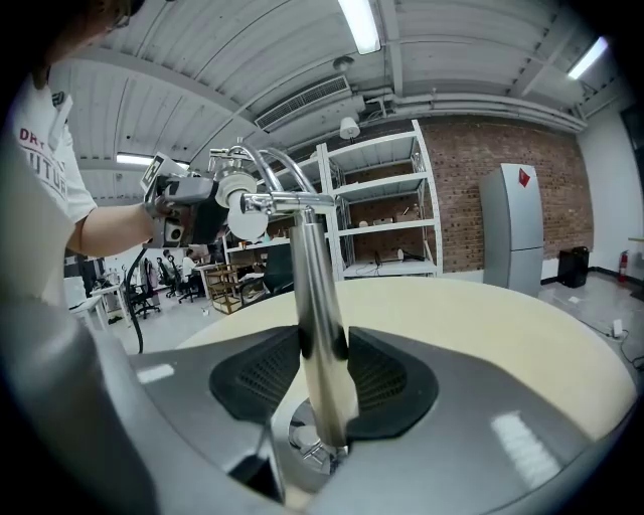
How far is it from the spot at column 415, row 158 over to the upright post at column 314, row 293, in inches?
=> 76.9 in
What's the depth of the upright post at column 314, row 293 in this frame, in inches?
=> 3.2 in
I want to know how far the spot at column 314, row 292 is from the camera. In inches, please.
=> 3.2 in
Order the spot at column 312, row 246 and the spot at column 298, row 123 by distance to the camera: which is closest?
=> the spot at column 312, row 246
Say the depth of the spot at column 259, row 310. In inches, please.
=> 19.4 in
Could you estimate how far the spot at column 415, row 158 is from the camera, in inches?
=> 53.4 in
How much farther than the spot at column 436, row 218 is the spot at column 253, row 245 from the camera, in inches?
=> 34.9 in
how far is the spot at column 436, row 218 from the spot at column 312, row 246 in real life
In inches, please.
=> 52.0 in
